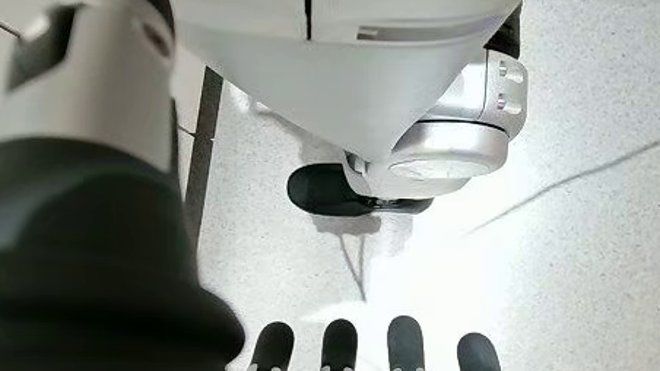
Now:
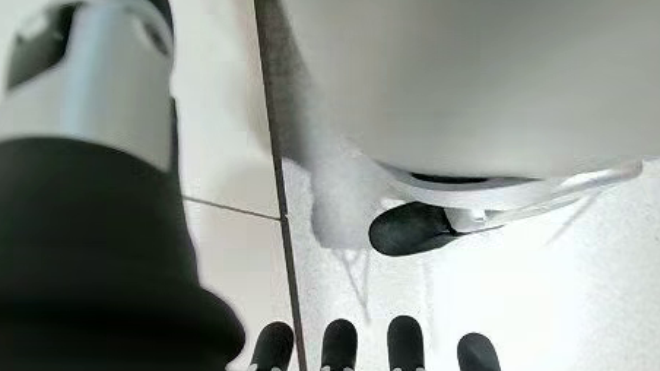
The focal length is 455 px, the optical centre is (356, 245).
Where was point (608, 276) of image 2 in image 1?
[496, 287]
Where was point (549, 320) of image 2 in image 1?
[431, 313]
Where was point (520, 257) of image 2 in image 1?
[424, 247]
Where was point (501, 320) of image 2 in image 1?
[388, 301]
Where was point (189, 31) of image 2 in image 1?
out of view
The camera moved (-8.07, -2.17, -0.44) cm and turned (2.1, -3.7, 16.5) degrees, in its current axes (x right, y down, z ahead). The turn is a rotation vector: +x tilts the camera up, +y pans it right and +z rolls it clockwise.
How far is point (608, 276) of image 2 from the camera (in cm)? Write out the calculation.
Match in image 1: (496, 287)
Lens distortion: too large to triangulate
Estimated depth ≈ 55.5 cm
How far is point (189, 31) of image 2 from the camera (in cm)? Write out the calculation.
Match in image 1: out of view, so can't triangulate
Estimated depth ≈ 41.3 cm
